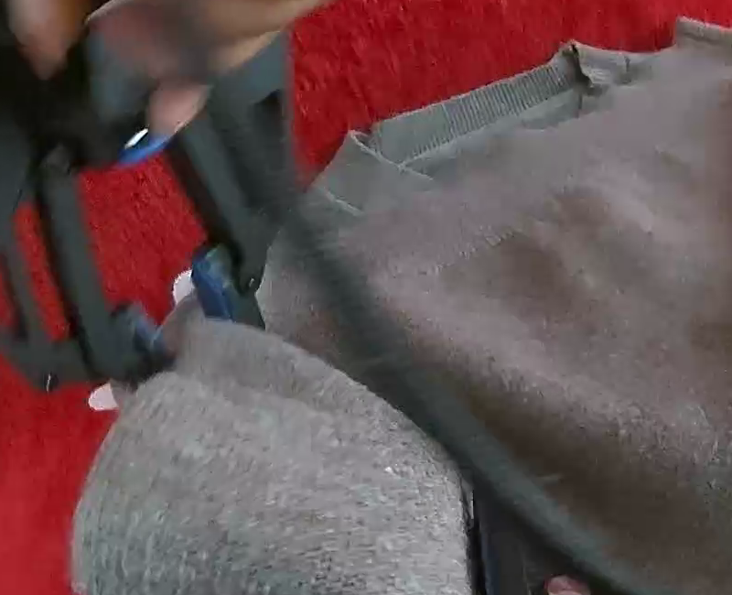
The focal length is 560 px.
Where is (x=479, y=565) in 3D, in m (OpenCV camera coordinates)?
(0.017, 0.043, 0.082)

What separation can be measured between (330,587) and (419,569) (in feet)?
0.046

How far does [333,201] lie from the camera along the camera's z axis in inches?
11.33

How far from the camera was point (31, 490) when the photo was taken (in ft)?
0.986

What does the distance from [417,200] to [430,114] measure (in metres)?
0.055

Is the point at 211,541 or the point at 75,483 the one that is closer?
the point at 211,541

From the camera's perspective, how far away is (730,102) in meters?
0.219

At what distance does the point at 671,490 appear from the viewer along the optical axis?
124mm

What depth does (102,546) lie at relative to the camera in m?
0.076

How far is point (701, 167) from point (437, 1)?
17.0 centimetres

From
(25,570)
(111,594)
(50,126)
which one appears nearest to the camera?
(111,594)

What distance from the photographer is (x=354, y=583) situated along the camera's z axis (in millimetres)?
75

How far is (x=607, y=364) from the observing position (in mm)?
156

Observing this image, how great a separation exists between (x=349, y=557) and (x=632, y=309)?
13.3 centimetres

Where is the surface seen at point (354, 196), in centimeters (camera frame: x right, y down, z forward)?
(-0.6, -5.2, 28.9)

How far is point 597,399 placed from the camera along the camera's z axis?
5.76 inches

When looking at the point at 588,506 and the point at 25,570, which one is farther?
the point at 25,570

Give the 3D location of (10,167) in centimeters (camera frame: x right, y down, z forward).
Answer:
(-9.0, -3.3, 11.9)

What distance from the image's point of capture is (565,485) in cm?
14.4

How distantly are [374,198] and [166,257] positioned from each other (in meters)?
0.129

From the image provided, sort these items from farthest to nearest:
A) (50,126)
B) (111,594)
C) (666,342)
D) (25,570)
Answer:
1. (25,570)
2. (666,342)
3. (50,126)
4. (111,594)

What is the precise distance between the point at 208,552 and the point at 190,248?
0.264 metres

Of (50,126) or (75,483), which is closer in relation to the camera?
(50,126)
